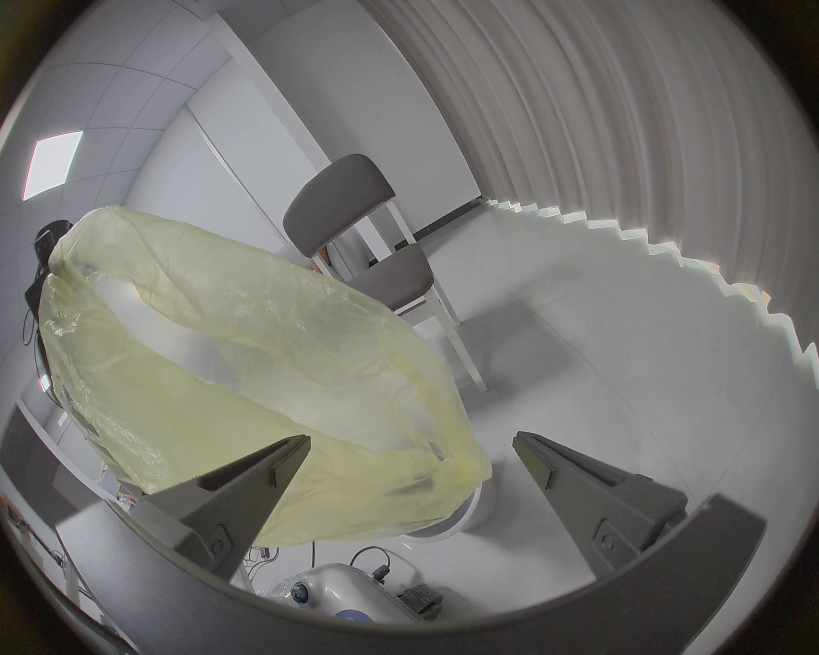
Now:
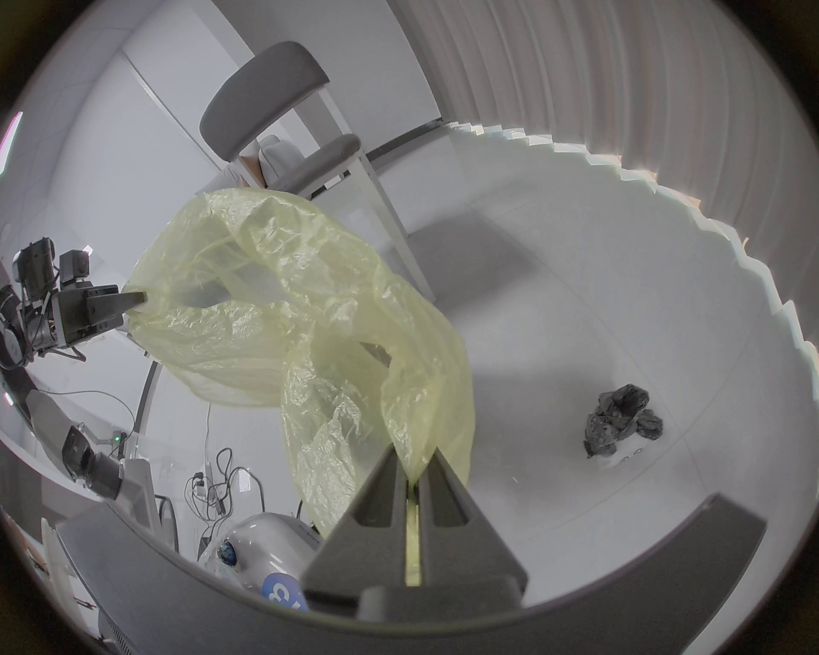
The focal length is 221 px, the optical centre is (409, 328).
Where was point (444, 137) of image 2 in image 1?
[485, 214]
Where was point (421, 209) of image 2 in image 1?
[470, 296]
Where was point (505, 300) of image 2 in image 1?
[547, 392]
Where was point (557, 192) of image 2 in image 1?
[593, 278]
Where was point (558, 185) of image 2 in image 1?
[593, 269]
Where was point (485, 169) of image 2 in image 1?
[526, 254]
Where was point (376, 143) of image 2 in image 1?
[424, 223]
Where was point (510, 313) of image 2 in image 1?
[551, 404]
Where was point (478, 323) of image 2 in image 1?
[524, 412]
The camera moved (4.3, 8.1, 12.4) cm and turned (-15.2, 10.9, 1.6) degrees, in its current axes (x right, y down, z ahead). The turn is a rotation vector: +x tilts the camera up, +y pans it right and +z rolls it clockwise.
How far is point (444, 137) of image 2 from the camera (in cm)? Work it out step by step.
Same point in image 1: (485, 214)
Lens distortion: too large to triangulate
Estimated depth ≈ 146.8 cm
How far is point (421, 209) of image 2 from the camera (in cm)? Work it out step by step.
Same point in image 1: (470, 296)
Lens distortion: too large to triangulate
Estimated depth ≈ 92.1 cm
